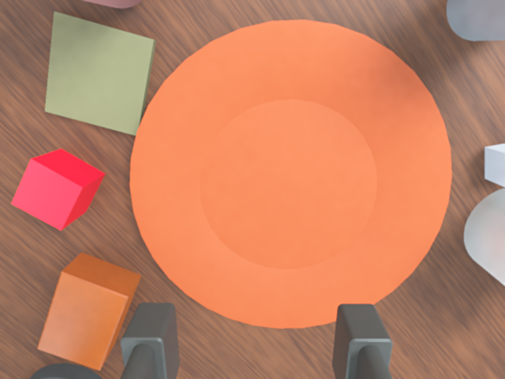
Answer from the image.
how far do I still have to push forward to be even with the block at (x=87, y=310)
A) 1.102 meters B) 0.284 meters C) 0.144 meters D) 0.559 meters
C

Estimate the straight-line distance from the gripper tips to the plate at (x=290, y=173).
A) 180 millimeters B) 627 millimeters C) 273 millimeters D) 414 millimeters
A

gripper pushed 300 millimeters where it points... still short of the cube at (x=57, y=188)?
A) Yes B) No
B

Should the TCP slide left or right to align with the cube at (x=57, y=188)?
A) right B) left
B

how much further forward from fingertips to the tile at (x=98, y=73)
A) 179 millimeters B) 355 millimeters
A

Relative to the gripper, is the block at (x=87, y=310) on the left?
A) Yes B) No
A

